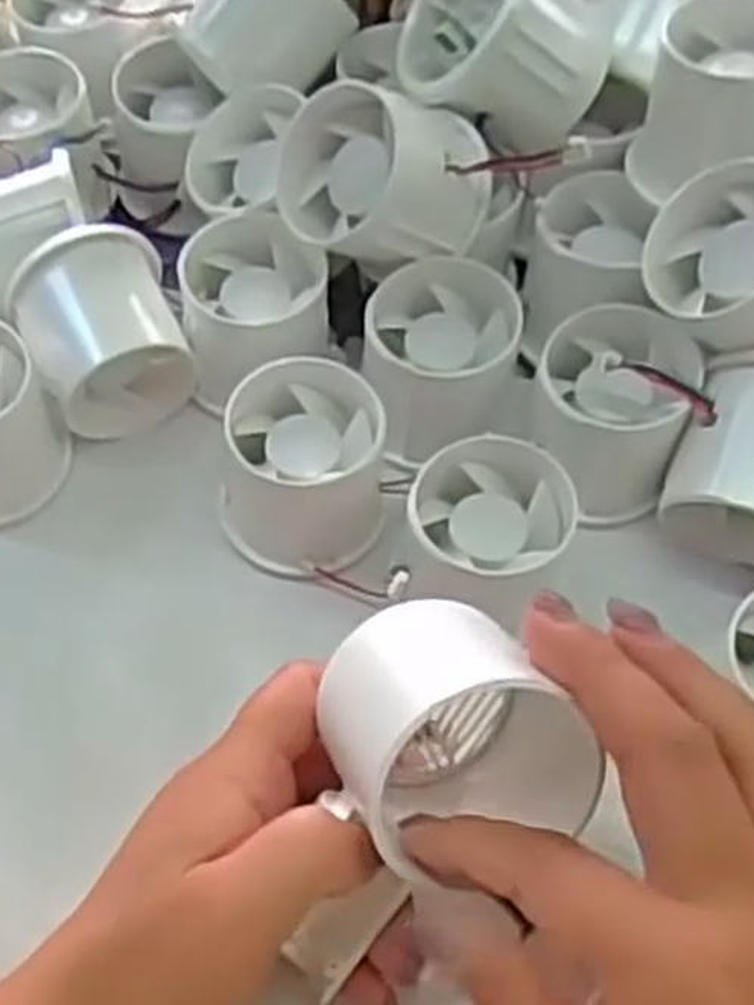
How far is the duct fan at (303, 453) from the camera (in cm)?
41.0
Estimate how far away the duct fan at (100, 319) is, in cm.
43.4
